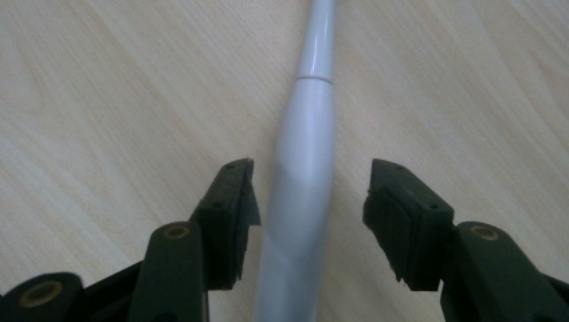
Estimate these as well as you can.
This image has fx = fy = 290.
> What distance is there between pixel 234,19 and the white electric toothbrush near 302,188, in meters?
Straight line: 0.085 meters.
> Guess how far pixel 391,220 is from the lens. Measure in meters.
0.083 meters.
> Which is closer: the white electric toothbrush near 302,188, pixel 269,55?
The white electric toothbrush near 302,188 is closer.
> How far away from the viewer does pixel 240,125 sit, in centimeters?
It's roughly 13.4 centimeters from the lens.
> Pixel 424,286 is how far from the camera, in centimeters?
Roughly 7.4 centimeters from the viewpoint.
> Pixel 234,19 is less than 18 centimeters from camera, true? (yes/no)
yes
